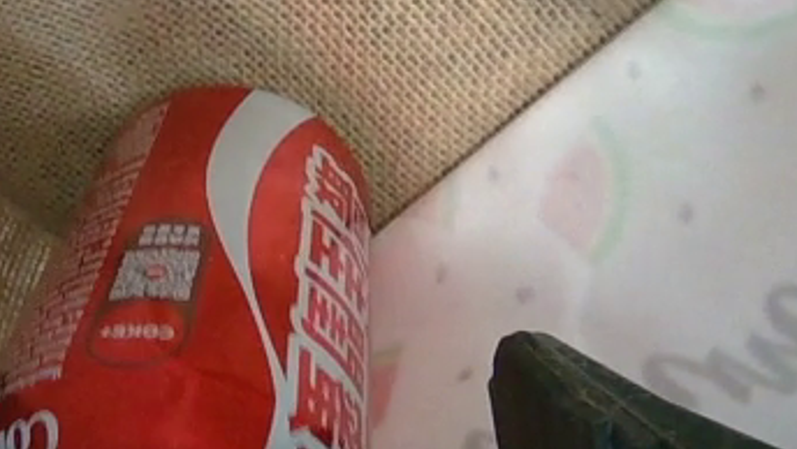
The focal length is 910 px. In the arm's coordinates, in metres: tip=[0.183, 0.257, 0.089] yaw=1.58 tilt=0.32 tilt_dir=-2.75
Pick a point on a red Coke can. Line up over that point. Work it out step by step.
Red Coke can: pixel (200, 399)
Going straight down, the gripper lands at: (232, 347)
Offset right in the picture ≈ -0.002 m
Offset up in the picture ≈ 0.007 m (measured parallel to the ground, though from here the point appears below the landing spot)
Picture right, in the arm's axes = (cos(yaw), sin(yaw)) = (cos(1.58), sin(1.58)) = (-0.009, 1.000)
Picture up, in the arm's axes = (-sin(yaw), cos(yaw)) = (-1.000, -0.009)
Move = offset right × picture right + offset up × picture up = -0.002 × (-0.009, 1.000) + 0.007 × (-1.000, -0.009) = (-0.007, -0.002) m
Target = tip + move = (0.183, 0.257) + (-0.007, -0.002) = (0.176, 0.255) m
Length of the move = √((-0.007)² + (-0.002)²) = 0.007 m
Lined up before the move (within 0.02 m)? 0.007 < 0.02, so yes
